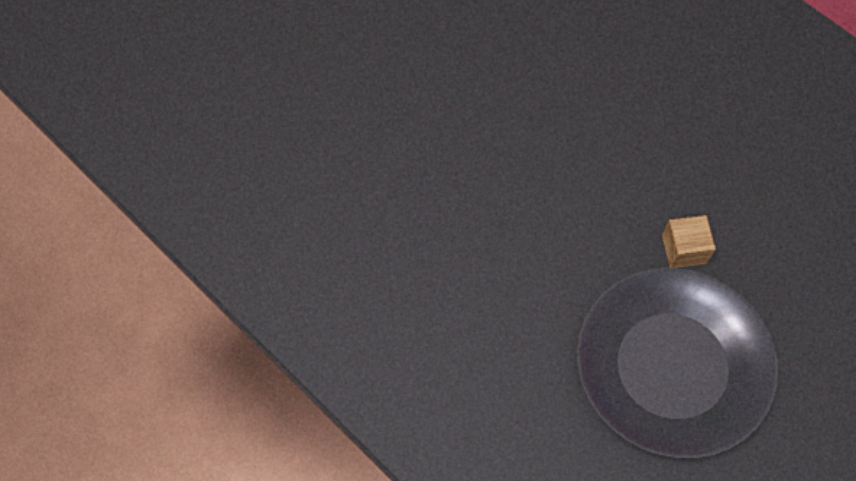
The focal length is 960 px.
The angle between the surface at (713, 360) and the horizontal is 0 deg.
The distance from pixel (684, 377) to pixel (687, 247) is 4.4 inches.
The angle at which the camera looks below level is 65 deg.
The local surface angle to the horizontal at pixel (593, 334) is 25 deg.
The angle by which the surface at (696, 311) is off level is 25 deg.
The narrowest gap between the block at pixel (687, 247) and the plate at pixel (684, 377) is 0.3 inches.
